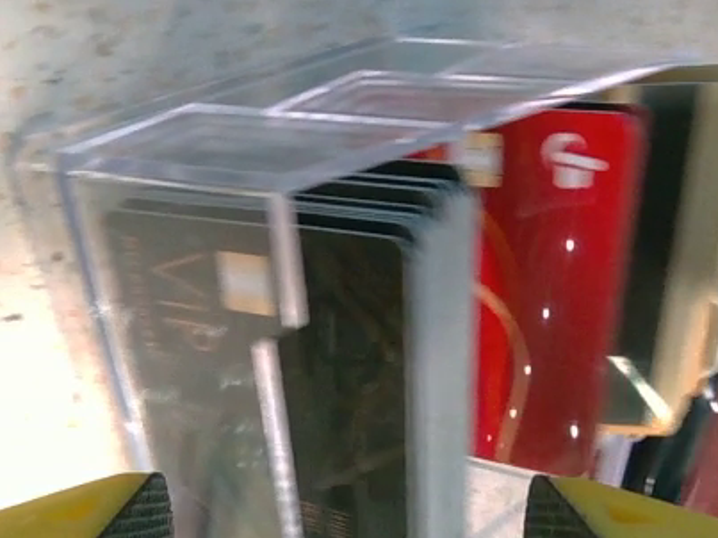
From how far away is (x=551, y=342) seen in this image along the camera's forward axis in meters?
0.146

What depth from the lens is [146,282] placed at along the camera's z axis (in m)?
0.118

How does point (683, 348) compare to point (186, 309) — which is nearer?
point (186, 309)

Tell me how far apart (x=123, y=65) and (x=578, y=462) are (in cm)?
12.8

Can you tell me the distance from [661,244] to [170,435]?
108mm

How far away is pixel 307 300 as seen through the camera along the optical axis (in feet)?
0.352

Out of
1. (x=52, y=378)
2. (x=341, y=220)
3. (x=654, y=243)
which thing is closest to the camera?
(x=341, y=220)

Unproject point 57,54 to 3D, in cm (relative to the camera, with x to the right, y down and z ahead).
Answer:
(-4.9, -3.5, 11.0)

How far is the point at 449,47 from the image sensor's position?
0.575ft

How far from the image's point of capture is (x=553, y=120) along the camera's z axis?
0.123m

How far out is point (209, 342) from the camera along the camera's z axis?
0.116m

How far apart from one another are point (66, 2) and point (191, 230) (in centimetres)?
4.3

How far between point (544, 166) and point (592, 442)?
0.224 feet

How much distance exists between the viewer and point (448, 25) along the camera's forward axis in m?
0.184

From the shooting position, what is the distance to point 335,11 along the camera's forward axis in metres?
0.153

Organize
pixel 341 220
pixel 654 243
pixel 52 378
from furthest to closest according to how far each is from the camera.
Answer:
pixel 654 243, pixel 52 378, pixel 341 220

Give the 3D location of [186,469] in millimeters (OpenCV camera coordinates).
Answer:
(-34, 39, 135)

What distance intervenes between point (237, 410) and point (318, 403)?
0.050ft

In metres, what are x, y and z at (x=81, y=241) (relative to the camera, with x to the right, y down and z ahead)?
(-0.050, -0.005, 0.124)

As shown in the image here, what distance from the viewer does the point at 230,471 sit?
129mm

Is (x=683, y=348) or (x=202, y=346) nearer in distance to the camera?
(x=202, y=346)

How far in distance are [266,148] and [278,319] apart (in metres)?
0.027

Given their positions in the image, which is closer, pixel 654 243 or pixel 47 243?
pixel 47 243
